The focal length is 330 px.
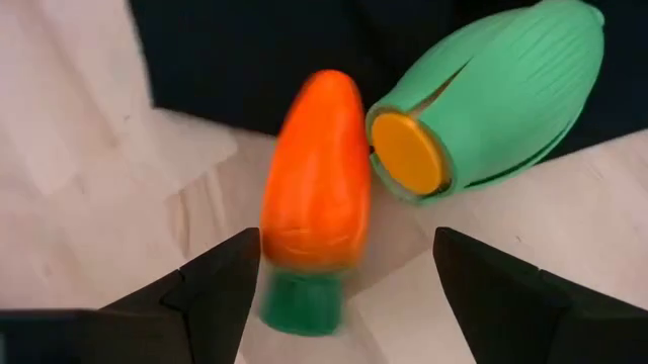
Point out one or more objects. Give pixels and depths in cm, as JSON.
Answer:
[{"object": "carrot", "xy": [313, 196], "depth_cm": 10.3}]

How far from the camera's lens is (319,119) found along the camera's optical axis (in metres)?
0.109

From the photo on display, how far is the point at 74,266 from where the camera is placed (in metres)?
0.149

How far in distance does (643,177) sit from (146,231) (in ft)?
0.668

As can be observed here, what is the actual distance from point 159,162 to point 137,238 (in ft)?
0.116

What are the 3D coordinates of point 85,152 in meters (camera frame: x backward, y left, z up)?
(-0.151, 0.109, 0.015)

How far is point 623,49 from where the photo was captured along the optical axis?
124 millimetres

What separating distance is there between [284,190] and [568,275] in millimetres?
114

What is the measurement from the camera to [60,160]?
15.3 centimetres

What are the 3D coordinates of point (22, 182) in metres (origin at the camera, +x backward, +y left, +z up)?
(-0.154, 0.141, 0.001)

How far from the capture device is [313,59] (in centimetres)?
13.3

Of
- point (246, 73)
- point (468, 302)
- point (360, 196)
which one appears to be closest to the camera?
point (468, 302)

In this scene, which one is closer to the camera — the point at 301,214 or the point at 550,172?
the point at 301,214

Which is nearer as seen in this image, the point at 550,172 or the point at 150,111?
the point at 550,172

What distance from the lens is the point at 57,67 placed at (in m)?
0.156

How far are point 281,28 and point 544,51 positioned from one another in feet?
0.312

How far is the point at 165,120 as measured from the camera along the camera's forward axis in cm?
14.7

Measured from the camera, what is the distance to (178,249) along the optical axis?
143mm
